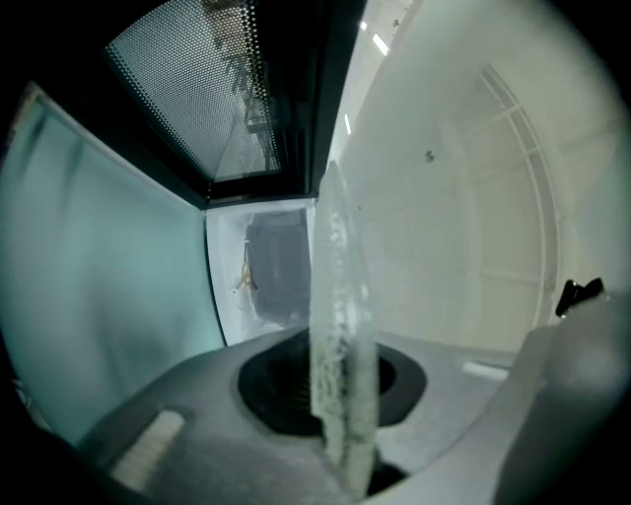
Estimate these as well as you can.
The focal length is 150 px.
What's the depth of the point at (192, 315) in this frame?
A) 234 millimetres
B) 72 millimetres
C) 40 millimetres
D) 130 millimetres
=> A
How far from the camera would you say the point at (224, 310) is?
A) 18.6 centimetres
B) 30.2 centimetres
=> B
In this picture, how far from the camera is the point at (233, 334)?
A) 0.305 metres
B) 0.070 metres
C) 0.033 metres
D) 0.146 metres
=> A
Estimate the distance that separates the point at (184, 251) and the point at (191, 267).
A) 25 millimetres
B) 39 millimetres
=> B
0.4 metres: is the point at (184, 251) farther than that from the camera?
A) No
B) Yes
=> A
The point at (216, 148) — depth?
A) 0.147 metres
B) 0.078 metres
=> A
